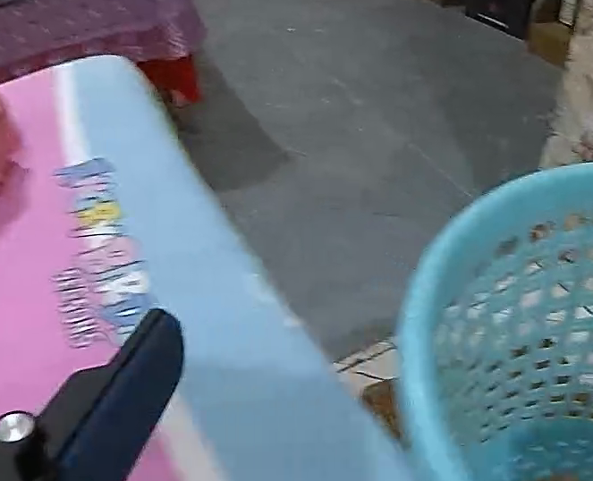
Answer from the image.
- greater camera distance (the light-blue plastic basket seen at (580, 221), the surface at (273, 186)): The surface at (273, 186)
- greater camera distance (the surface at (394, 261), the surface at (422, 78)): The surface at (422, 78)
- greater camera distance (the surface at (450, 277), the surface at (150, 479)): The surface at (450, 277)
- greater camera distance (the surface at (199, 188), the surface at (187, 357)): The surface at (199, 188)
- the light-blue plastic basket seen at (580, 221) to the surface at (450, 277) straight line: 10.1 centimeters
